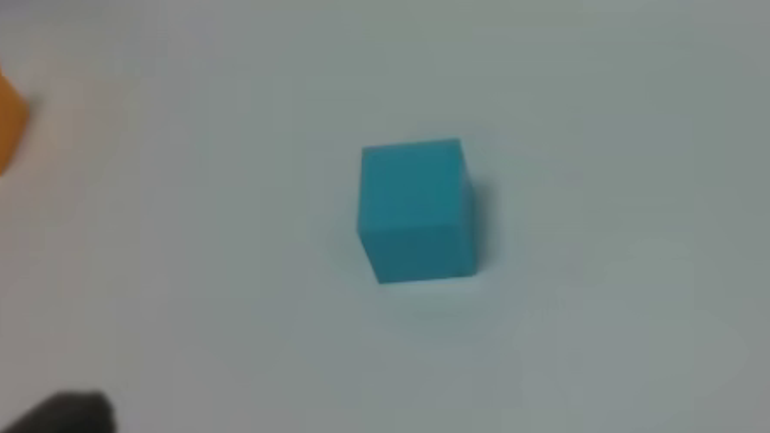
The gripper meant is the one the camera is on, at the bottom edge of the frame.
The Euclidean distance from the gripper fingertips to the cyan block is 27 cm.
